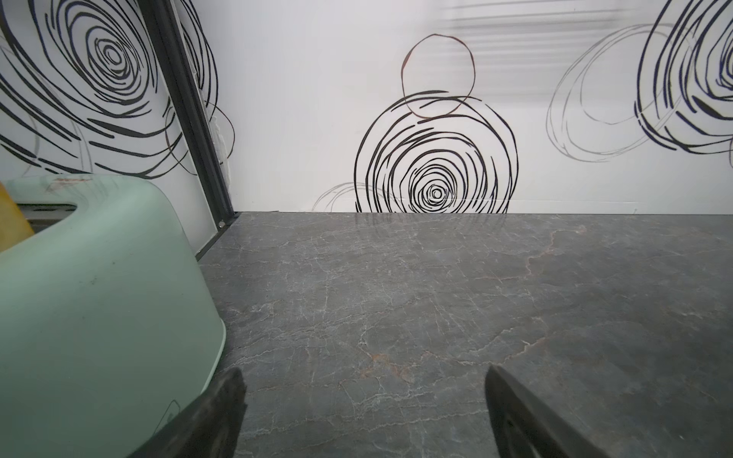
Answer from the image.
Please report the distance between the lens and the spot at [543, 260].
Options: 10cm | 5cm | 19cm | 36cm
Answer:
36cm
At what distance from the camera does the spot at [349, 157] appear?
Options: 102cm | 50cm | 24cm | 12cm
Answer:
50cm
Estimate the distance from the camera to the spot at [271, 35].
Options: 20cm | 41cm
Answer:
41cm
Okay, how far behind the spot at [245, 281] does the spot at [518, 215] sit?
Options: 21cm | 13cm
Answer:
13cm
So how far is the spot at [349, 157] from the spot at [520, 368]?
Options: 79cm | 157cm | 20cm | 40cm
Answer:
40cm
Along the viewing direction, how far away is the spot at [520, 368]?
Options: 8cm | 14cm | 24cm | 40cm
Answer:
24cm
What is the true 3D distance from the spot at [271, 35] to the spot at [518, 215]?
Options: 51cm | 29cm | 165cm | 92cm
Answer:
51cm
